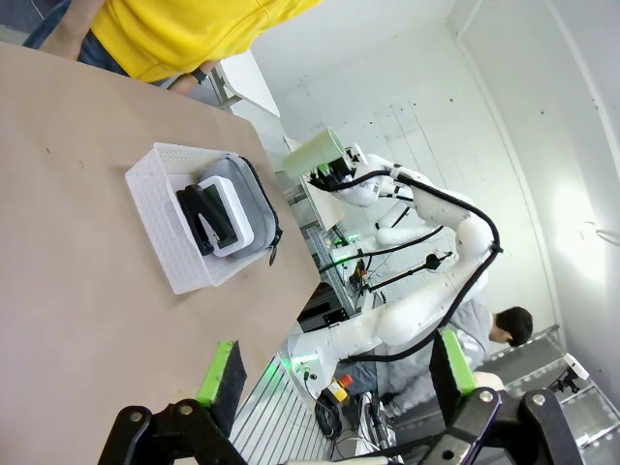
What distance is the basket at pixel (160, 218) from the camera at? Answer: 45.6 cm.
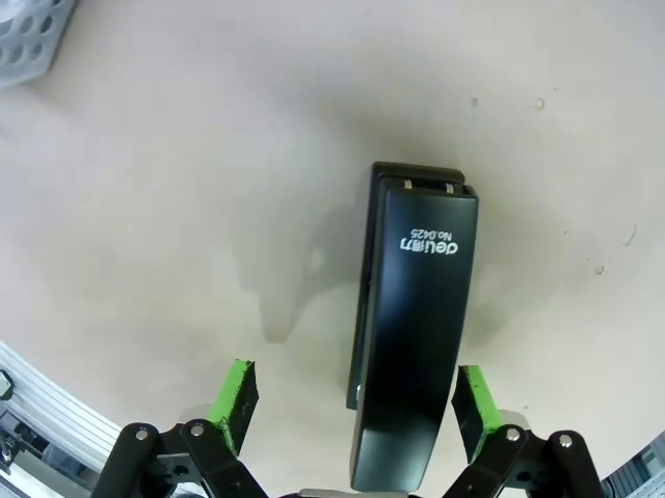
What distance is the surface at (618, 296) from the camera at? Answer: 14.6 cm.
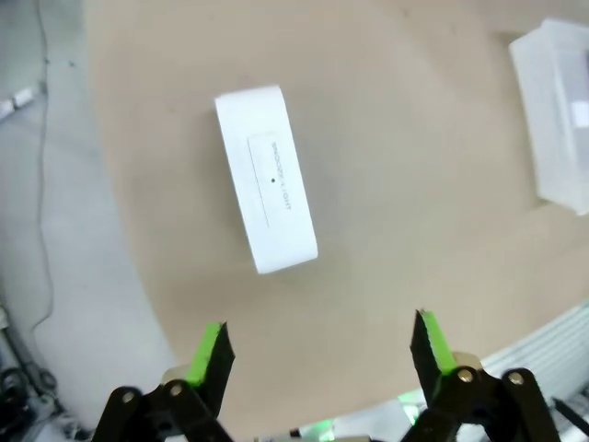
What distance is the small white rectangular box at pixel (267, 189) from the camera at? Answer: 22.9 cm.
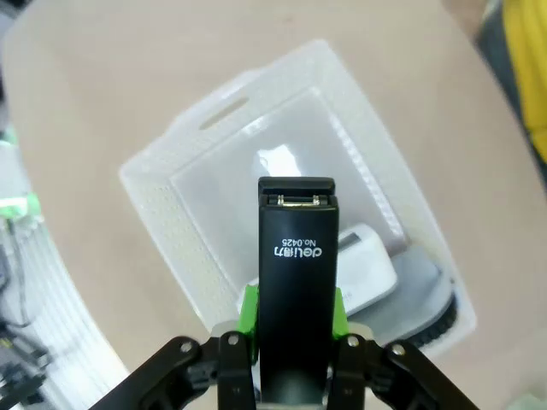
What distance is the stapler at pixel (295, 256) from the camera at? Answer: 9.8 cm.
